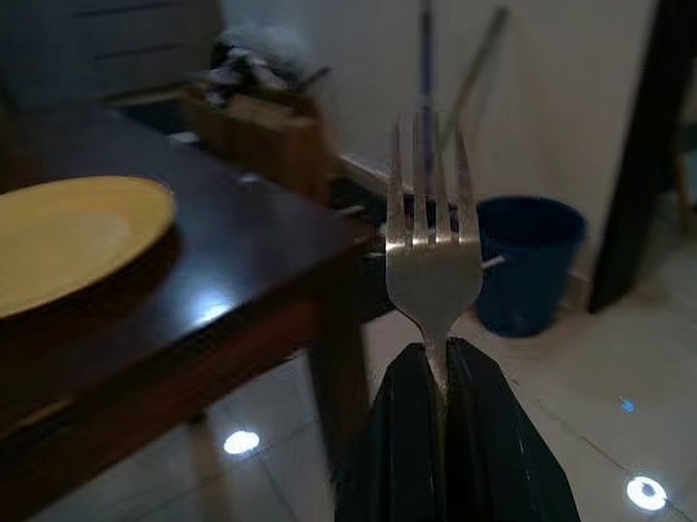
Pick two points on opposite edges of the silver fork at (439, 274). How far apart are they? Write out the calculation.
True span: about 2.2 cm
Edges: (386, 274), (481, 274)
Span in pixels = 481 - 386 = 95 px
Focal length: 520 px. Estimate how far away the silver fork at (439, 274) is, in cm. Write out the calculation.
Depth = focal length * true span / span in pixels = 520 * 2.2 / 95 = 12.0 cm
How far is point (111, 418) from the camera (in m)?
0.303
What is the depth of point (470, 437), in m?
0.076
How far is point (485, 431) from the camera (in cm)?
7.6
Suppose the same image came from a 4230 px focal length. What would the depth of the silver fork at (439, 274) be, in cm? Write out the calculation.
Depth = focal length * true span / span in pixels = 4230 * 2.2 / 95 = 98.0 cm
